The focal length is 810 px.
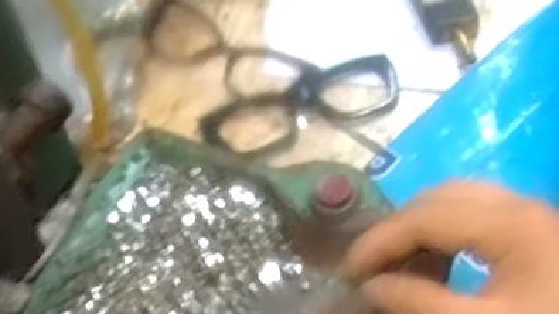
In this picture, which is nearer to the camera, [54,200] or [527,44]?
[54,200]

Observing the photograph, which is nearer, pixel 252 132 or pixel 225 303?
pixel 225 303

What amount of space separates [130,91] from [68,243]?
0.21 metres

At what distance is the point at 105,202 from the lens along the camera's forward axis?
0.46 m

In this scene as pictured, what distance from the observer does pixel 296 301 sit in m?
0.43

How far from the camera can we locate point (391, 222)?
1.136 feet

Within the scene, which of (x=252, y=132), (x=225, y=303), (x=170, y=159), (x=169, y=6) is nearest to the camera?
(x=225, y=303)

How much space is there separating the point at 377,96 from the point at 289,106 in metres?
0.07

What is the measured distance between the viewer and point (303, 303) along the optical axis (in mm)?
426

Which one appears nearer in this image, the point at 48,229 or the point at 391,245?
the point at 391,245

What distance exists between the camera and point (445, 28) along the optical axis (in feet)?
2.29

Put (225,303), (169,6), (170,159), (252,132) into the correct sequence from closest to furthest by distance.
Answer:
(225,303) → (170,159) → (252,132) → (169,6)

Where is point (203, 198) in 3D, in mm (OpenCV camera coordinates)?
(-43, 24, 461)

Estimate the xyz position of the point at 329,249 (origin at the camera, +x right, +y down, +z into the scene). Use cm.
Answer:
(2.7, 5.1, 44.1)

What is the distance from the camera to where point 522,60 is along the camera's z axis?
24.48 inches

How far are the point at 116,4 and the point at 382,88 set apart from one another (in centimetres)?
23.4

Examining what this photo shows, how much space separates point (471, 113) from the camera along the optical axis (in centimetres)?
55.9

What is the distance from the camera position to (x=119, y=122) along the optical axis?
0.61 m

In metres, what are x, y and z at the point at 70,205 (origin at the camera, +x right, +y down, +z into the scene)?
(-0.114, 0.027, 0.452)

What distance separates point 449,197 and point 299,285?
4.68 inches

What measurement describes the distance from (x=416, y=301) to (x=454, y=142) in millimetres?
234

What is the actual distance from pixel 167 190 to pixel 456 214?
0.19 m

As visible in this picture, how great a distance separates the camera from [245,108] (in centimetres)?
63.4
